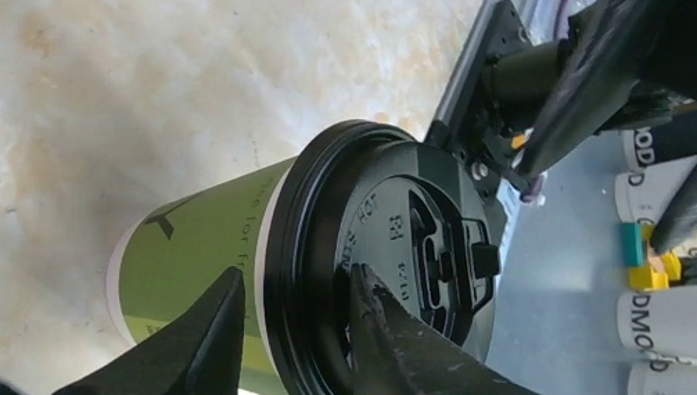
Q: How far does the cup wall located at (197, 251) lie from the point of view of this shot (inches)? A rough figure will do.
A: ~7 inches.
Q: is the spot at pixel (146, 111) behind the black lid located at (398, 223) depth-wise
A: Yes.
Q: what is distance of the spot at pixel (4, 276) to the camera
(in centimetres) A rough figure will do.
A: ~19 centimetres.
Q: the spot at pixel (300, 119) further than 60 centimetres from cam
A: No.
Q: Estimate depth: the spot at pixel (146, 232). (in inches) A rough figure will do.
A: ~8 inches.
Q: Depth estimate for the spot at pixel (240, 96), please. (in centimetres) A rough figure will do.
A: ~29 centimetres.
